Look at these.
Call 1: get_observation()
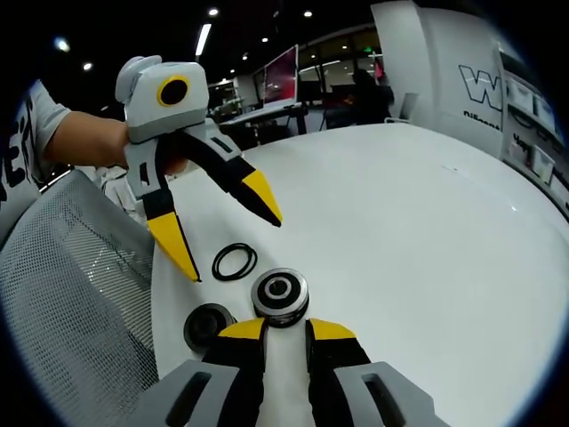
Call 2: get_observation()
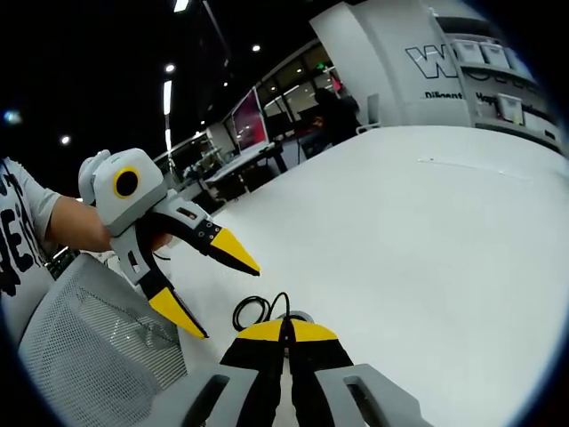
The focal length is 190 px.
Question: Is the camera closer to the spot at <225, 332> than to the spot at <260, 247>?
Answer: yes

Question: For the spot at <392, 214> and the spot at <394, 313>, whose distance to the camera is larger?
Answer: the spot at <392, 214>

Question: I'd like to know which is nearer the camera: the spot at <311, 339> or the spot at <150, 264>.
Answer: the spot at <311, 339>

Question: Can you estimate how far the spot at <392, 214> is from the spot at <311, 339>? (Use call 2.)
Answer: around 21.4 centimetres

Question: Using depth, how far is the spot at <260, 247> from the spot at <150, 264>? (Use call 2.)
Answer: around 18.5 centimetres

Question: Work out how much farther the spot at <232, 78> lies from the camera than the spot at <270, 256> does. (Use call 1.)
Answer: around 306.4 centimetres

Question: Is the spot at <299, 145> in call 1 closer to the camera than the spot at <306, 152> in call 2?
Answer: yes

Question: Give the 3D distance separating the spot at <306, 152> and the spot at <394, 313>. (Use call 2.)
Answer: around 183.3 centimetres

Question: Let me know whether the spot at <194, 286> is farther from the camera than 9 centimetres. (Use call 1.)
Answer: yes

